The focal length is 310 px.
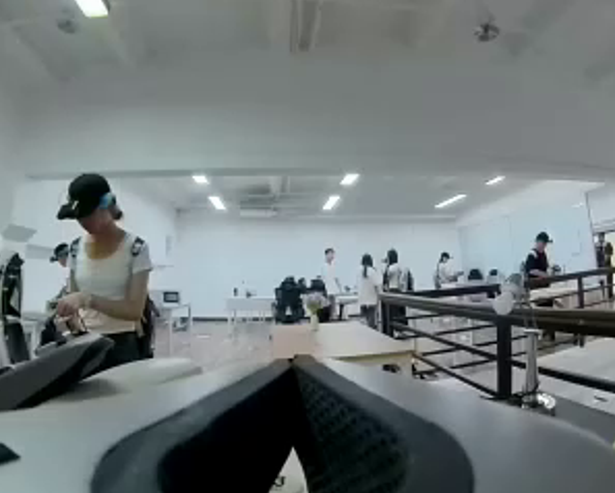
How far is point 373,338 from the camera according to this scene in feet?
6.999

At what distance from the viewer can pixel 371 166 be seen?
113.00 inches

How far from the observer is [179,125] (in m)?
2.683

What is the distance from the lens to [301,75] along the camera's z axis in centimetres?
280.6

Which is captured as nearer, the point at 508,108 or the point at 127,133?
the point at 127,133

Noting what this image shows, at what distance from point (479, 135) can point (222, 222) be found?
463.0 cm

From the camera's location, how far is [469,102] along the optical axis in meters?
2.968

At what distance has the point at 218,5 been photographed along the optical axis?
7.220 ft

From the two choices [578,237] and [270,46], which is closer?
[270,46]

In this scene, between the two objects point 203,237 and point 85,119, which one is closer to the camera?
point 85,119

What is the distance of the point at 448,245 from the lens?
5.899 meters

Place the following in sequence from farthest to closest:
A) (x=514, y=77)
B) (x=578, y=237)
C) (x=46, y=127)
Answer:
1. (x=578, y=237)
2. (x=514, y=77)
3. (x=46, y=127)

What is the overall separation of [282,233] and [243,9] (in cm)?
415.2

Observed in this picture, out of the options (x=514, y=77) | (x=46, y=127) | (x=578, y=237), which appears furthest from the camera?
(x=578, y=237)

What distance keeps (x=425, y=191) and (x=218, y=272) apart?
4.166 m

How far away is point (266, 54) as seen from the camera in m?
2.781

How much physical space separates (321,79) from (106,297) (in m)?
2.670

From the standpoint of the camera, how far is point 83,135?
2.565 meters

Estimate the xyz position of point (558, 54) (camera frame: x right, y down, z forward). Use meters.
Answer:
(3.130, -2.240, 2.800)

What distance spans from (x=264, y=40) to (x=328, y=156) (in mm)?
1386

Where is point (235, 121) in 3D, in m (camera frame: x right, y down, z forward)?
(-0.687, -1.178, 2.739)

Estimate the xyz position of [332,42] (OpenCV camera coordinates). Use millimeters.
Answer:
(276, -2110, 2821)

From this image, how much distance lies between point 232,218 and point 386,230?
3002 millimetres
